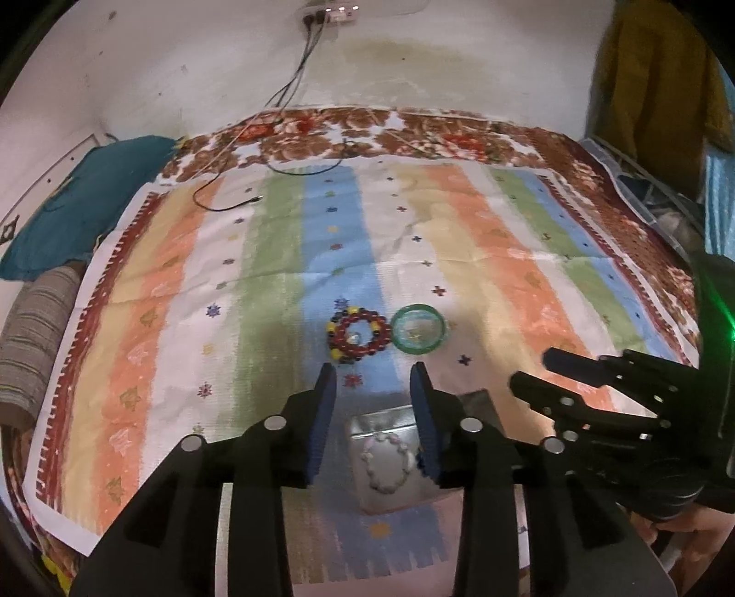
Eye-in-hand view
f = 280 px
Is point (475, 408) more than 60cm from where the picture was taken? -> No.
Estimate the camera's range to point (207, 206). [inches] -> 21.0
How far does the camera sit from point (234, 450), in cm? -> 6.5
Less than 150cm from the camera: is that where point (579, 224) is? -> Yes.
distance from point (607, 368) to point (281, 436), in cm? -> 19.5
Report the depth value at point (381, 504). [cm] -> 22.8
